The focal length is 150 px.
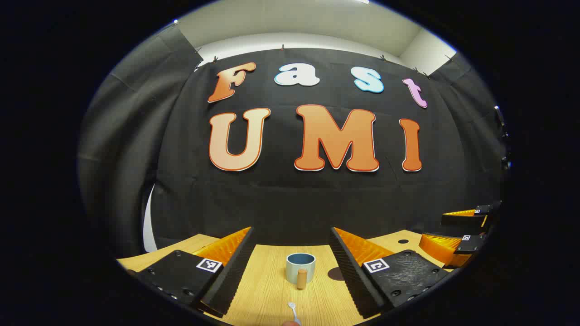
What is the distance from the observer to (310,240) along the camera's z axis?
524mm

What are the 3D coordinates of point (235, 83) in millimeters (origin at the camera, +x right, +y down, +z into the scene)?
(-280, -487, 601)

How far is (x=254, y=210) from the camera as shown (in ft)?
1.73

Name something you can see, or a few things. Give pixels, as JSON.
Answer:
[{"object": "wooden desktop", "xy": [267, 290]}, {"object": "pale cup", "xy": [299, 264]}]

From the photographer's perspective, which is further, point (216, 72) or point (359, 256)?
point (216, 72)

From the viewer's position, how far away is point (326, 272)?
0.35 m

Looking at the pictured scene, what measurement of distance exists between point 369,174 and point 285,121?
0.42 m

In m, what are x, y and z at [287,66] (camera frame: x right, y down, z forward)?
(-0.012, -0.578, 0.579)

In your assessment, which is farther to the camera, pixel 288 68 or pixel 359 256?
pixel 288 68

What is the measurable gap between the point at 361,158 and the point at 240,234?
1.772 feet

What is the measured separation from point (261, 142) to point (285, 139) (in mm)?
95

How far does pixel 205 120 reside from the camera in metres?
0.58

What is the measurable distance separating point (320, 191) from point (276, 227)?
238 millimetres

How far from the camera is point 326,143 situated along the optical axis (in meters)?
0.53

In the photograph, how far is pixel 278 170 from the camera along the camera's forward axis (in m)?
0.53

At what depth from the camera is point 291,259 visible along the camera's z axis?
0.35 m

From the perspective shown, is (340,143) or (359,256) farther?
(340,143)

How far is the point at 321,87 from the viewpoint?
0.56 metres
